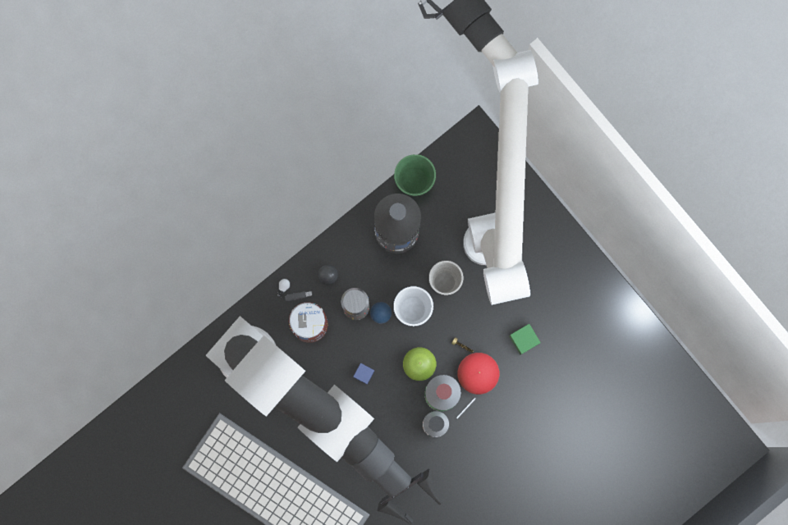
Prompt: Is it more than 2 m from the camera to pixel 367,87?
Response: yes

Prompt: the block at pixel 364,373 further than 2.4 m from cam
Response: yes

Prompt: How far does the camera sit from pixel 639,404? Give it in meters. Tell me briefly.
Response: Roughly 3.62 m from the viewpoint.

